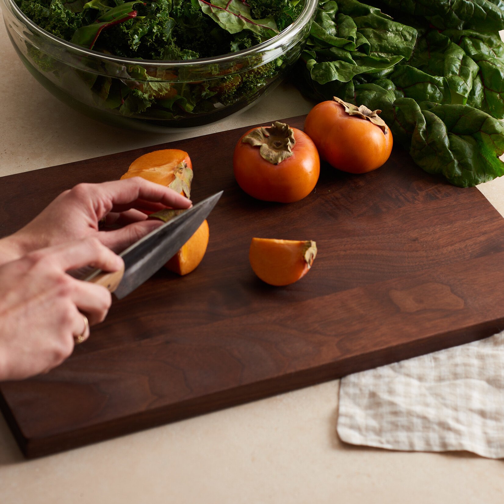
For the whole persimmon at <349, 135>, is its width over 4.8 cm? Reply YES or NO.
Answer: YES
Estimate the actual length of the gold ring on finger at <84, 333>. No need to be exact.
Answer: Around 2 cm, longest side.
